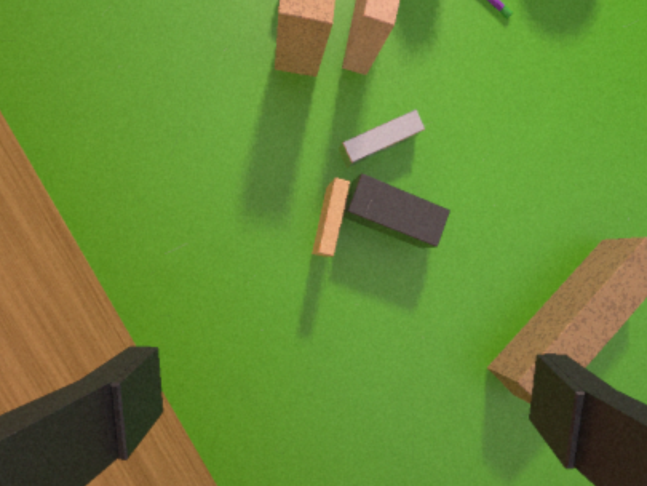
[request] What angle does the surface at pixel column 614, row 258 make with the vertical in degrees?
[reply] 1°
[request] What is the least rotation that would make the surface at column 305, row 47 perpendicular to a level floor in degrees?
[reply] 0°
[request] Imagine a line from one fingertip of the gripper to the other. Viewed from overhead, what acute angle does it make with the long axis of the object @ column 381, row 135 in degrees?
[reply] 27°
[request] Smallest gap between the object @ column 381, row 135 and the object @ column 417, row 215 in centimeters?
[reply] 1.3 cm
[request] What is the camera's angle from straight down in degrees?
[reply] 8°
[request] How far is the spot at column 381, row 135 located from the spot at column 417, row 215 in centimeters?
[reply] 8.2 cm
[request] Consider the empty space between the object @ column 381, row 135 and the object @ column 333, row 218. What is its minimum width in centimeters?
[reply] 2.3 cm
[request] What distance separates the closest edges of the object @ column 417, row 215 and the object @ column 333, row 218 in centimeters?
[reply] 0.5 cm
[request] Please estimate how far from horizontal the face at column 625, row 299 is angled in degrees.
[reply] 0°
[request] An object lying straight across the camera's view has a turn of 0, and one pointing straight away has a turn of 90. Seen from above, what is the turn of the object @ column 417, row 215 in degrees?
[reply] 20°
